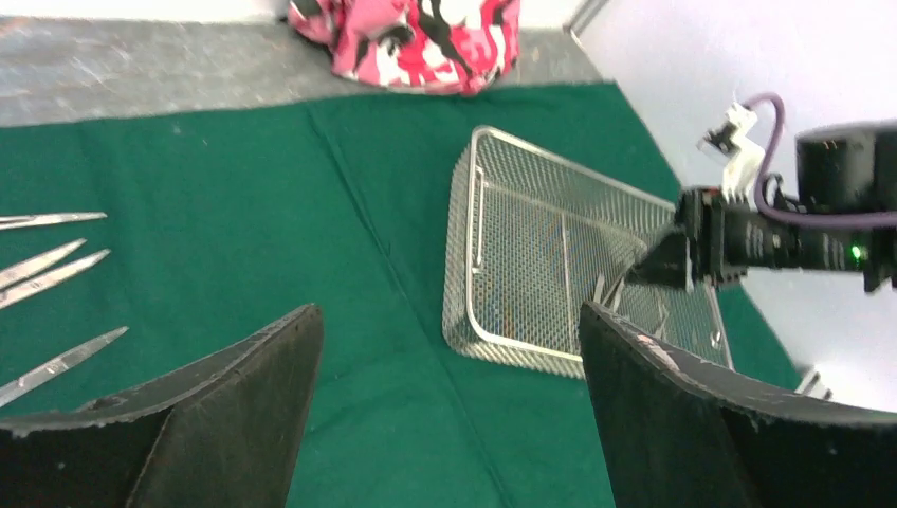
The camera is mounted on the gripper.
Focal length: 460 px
What's the forward offset of the tweezers at pixel (79, 354) from the fingertips along the tool axis? Roughly is fine.
Answer: Approximately 70 millimeters.
how far forward must the claw go to be level with the scissors at pixel (26, 269)
Roughly is fine.
Answer: It's 120 millimeters.
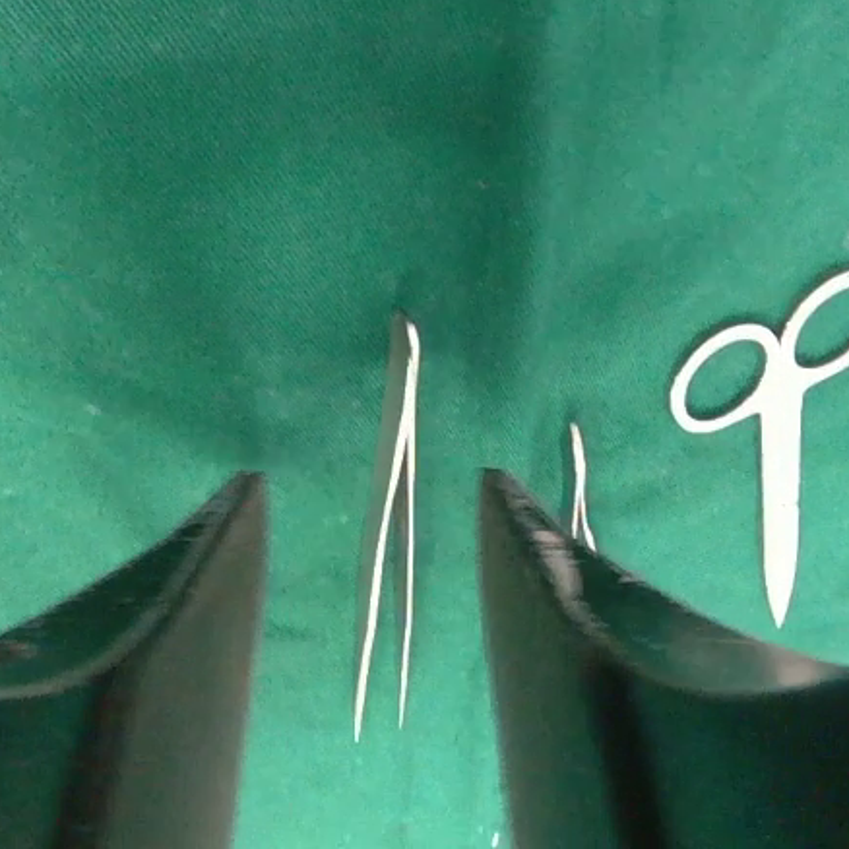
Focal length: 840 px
What's the forward offset of the tweezers at pixel (398, 431) from the fingertips along the tool axis? Roughly is fine.
Answer: Approximately 14 millimeters.
how far forward must the claw go to be level with the scissors at pixel (774, 402)
Roughly is fine.
Answer: It's 37 millimeters.
